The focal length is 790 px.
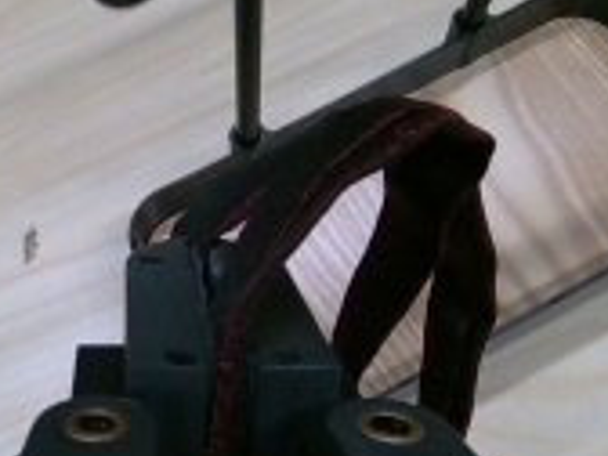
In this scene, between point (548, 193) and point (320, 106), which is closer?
point (548, 193)

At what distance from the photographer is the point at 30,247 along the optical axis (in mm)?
292

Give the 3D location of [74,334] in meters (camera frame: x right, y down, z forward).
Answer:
(-0.084, 0.039, 0.277)

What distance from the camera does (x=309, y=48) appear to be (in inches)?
13.28

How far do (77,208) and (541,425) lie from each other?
182 mm

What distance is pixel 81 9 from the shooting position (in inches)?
13.62

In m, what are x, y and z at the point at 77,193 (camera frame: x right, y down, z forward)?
(-0.089, -0.014, 0.304)

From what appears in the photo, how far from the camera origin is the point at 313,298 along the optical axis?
0.909ft

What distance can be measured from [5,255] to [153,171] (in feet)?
0.22

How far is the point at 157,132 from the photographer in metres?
0.32

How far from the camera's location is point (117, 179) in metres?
0.31

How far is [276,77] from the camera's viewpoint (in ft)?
1.08

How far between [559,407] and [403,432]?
0.681 feet

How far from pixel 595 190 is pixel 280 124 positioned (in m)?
0.11

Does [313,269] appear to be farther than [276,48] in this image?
No

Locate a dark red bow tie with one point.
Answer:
[392,237]

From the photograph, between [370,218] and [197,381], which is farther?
[370,218]

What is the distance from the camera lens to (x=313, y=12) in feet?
1.13
